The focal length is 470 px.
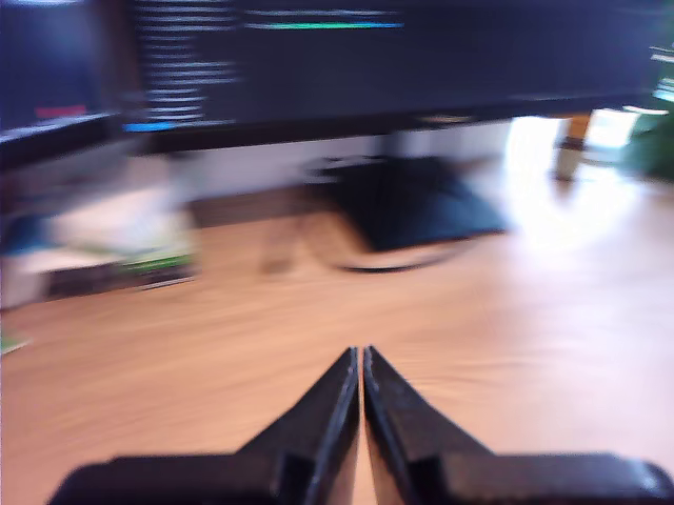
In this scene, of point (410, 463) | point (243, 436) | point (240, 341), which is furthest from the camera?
point (240, 341)

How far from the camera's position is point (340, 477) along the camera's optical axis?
9.7cm

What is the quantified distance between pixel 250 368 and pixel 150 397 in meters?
0.067

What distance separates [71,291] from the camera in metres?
0.393

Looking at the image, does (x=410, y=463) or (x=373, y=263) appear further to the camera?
(x=373, y=263)

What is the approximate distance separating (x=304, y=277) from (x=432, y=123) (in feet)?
0.624

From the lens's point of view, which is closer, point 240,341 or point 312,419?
point 312,419

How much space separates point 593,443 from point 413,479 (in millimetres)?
295

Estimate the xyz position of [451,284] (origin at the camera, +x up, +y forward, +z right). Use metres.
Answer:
(-0.024, 0.434, 0.097)

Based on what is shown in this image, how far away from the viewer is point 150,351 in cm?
34.9

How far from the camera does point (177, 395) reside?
319 millimetres

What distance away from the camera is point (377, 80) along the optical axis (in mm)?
415

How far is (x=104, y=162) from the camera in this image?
18.01 inches

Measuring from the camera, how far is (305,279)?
1.404ft

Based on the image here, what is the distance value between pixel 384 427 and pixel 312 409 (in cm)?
1.5

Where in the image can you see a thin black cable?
[373,269]

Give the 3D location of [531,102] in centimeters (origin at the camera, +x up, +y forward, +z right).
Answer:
(15.8, 48.7, 19.0)

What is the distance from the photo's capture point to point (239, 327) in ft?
1.227
